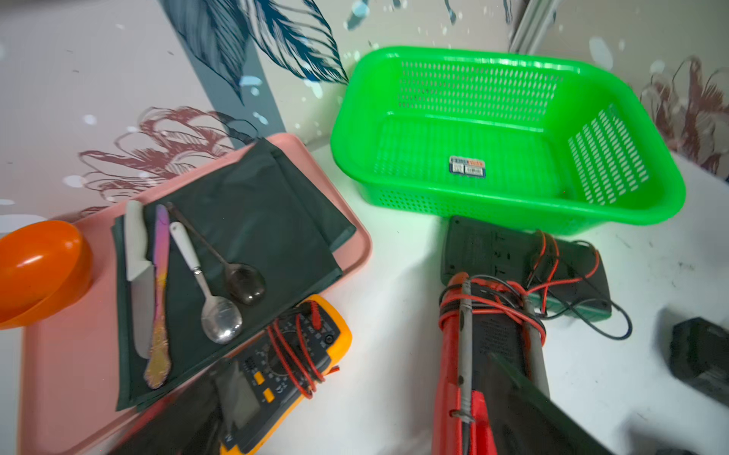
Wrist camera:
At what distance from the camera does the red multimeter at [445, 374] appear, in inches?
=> 8.0 in
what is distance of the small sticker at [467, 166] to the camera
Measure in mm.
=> 399 mm
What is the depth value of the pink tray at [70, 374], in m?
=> 0.265 m
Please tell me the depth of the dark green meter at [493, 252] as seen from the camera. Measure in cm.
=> 29.8 cm
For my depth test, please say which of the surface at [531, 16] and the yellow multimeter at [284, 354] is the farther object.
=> The surface at [531, 16]
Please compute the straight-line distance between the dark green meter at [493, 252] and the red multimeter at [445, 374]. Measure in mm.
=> 153 mm
